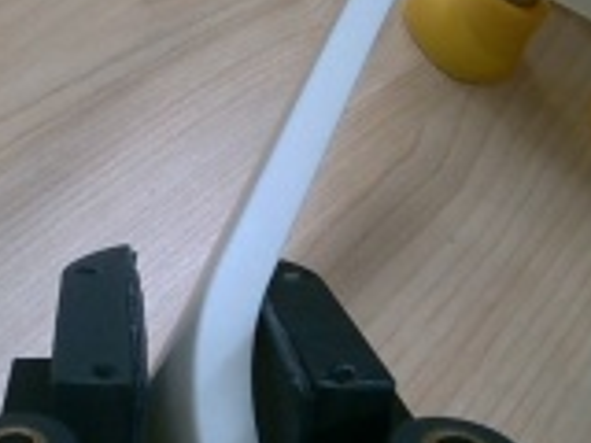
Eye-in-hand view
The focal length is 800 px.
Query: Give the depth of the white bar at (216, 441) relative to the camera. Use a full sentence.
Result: The white bar at (216, 441) has a depth from the camera of 3.0 in.
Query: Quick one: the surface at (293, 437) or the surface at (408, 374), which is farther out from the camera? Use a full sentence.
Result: Of the surface at (408, 374) and the surface at (293, 437), the one sitting further away is the surface at (408, 374).
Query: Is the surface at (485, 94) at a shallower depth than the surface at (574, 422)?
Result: no
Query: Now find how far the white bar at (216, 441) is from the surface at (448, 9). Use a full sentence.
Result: The actual distance between the surface at (448, 9) and the white bar at (216, 441) is close to 9.4 in.
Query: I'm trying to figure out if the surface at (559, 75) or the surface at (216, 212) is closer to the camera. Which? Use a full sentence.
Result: Of the surface at (559, 75) and the surface at (216, 212), the shallower in depth is the surface at (216, 212).
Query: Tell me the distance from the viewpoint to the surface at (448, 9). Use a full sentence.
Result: The depth of the surface at (448, 9) is 11.4 in.
